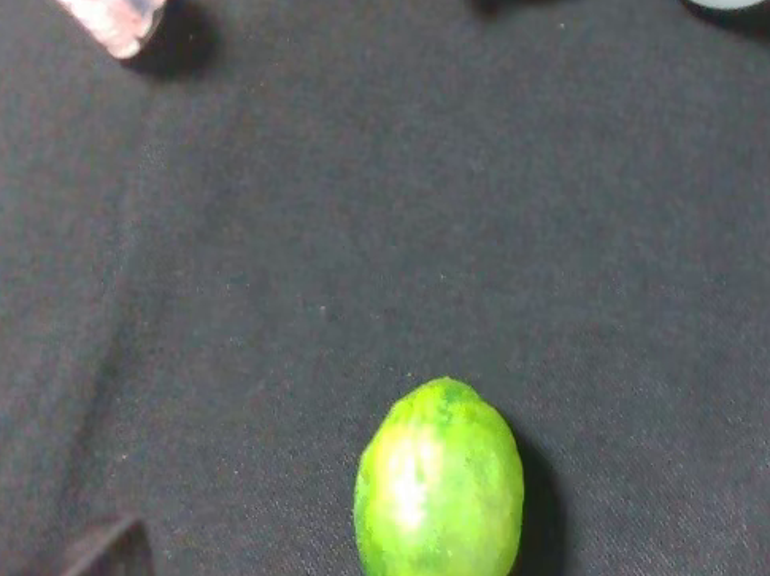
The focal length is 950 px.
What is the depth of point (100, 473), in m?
0.400
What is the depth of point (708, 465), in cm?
39.0
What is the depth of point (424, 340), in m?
0.404
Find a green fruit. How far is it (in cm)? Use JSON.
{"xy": [438, 481], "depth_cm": 33.7}
